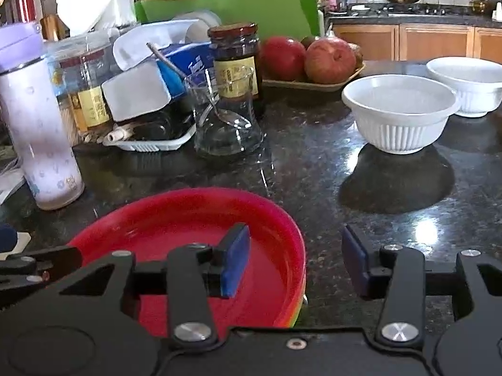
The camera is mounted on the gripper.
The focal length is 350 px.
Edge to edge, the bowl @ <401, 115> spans 9.9 cm.
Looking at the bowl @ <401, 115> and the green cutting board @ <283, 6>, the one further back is the green cutting board.
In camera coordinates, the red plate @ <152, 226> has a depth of 27.1 cm.
